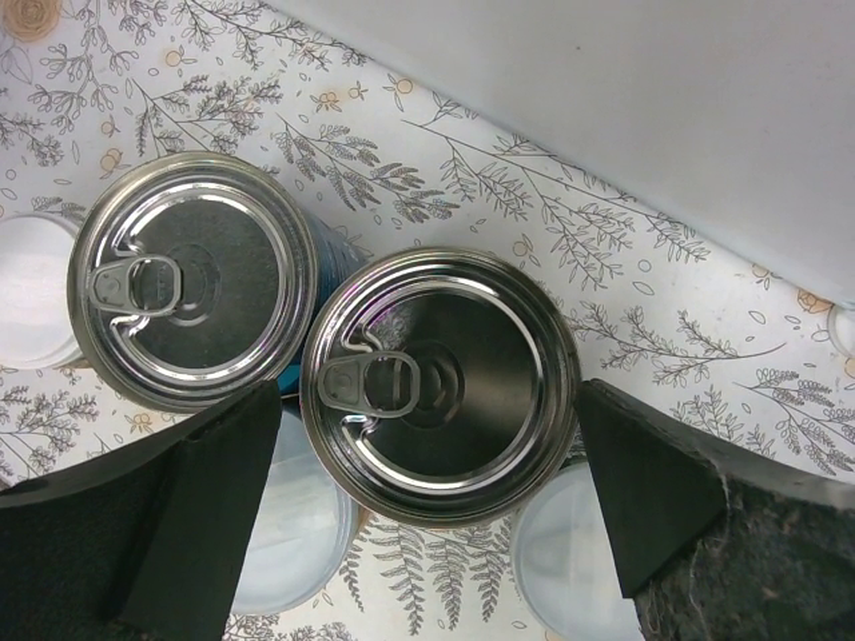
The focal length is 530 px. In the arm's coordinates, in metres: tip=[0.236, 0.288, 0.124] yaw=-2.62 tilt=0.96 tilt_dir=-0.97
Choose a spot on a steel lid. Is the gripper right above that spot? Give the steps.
Steel lid: at (194, 273)
Going straight down, the gripper lands at: (434, 390)
Gap right in the picture ≈ -0.081 m
Gap up in the picture ≈ 0.038 m
Picture right, in the arm's axes = (cos(yaw), sin(yaw)) = (cos(-2.62), sin(-2.62)) = (-0.867, -0.498)
Picture up, in the arm's axes = (-sin(yaw), cos(yaw)) = (0.498, -0.867)
Move = gap right * picture right + gap up * picture up = -0.081 * (-0.867, -0.498) + 0.038 * (0.498, -0.867) = (0.089, 0.007) m
Goal = tip + move = (0.236, 0.288) + (0.089, 0.007) = (0.325, 0.295) m
Distance to move = sqrt(0.089^2 + 0.007^2) = 0.089 m
Lined up (within 0.02 m)? 0.089 >= 0.02, so no
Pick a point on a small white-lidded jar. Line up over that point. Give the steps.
Small white-lidded jar: at (36, 241)
Going straight down, the gripper lands at: (434, 390)
Gap right in the picture ≈ -0.169 m
Gap up in the picture ≈ 0.060 m
Picture right, in the arm's axes = (cos(yaw), sin(yaw)) = (cos(-2.62), sin(-2.62)) = (-0.867, -0.498)
Picture up, in the arm's axes = (-sin(yaw), cos(yaw)) = (0.498, -0.867)
Move = gap right * picture right + gap up * picture up = -0.169 * (-0.867, -0.498) + 0.060 * (0.498, -0.867) = (0.176, 0.032) m
Goal = tip + move = (0.236, 0.288) + (0.176, 0.032) = (0.412, 0.320) m
Distance to move = sqrt(0.176^2 + 0.032^2) = 0.179 m
Lined up already (within 0.02 m)? 0.179 >= 0.02, so no
